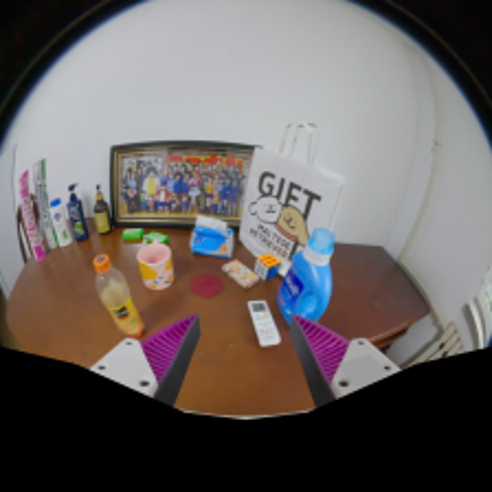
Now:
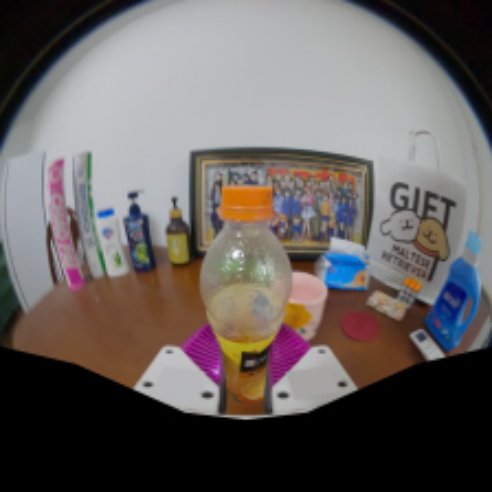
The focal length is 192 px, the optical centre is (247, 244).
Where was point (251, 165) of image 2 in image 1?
[154, 155]
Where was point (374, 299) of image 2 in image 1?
[227, 267]
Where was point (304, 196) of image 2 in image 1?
[191, 179]
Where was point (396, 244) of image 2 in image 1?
[261, 224]
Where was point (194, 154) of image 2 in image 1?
[113, 148]
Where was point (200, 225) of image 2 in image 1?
[117, 202]
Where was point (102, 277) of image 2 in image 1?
[55, 248]
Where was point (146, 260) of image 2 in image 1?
[82, 232]
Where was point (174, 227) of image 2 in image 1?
[99, 206]
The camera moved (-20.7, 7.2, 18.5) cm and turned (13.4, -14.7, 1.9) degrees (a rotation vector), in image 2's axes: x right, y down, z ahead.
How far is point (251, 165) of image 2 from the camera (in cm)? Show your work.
Match in image 1: (154, 155)
Lens distortion: too large to triangulate
Depth ~ 56.8 cm
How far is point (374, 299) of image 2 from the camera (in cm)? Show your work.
Match in image 1: (227, 267)
Lens distortion: too large to triangulate
Depth ~ 36.3 cm
